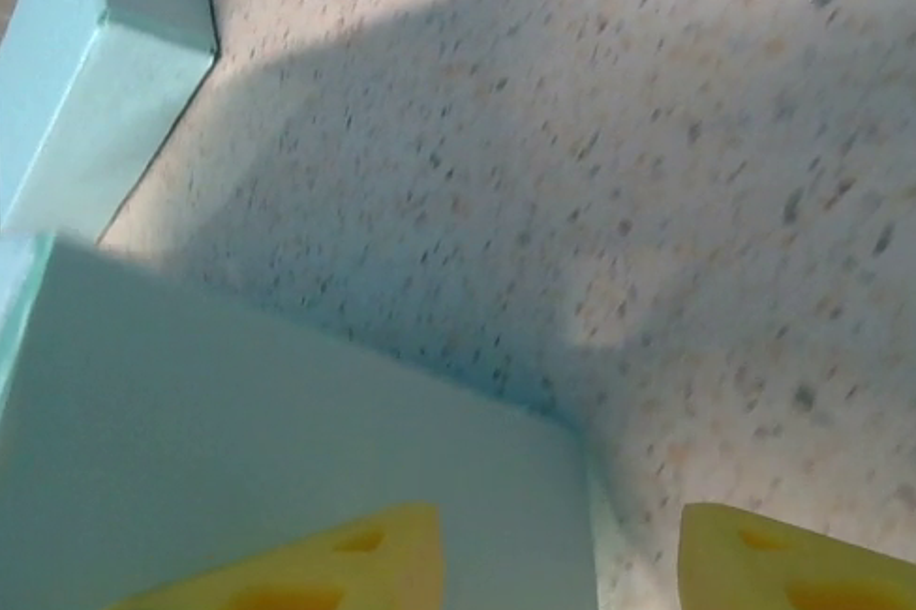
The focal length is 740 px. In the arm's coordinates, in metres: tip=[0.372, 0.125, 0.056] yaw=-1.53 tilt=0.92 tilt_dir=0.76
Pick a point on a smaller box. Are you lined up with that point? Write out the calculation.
Smaller box: at (107, 47)
Where the gripper would land if it went straight down: (731, 500)
Error right in the image ≈ -0.218 m
Error up in the image ≈ 0.146 m
Image right, in the arm's axes = (cos(yaw), sin(yaw)) = (cos(-1.53), sin(-1.53)) = (0.041, -0.999)
Image up, in the arm's axes = (-sin(yaw), cos(yaw)) = (0.999, 0.041)
Move = error right × image right + error up × image up = -0.218 × (0.041, -0.999) + 0.146 × (0.999, 0.041) = (0.137, 0.224) m
Target = tip + move = (0.372, 0.125) + (0.137, 0.224) = (0.509, 0.349) m
Distance to move = √(0.137² + 0.224²) = 0.263 m
Lined up (within 0.02 m)? 0.263 ≥ 0.02, so no
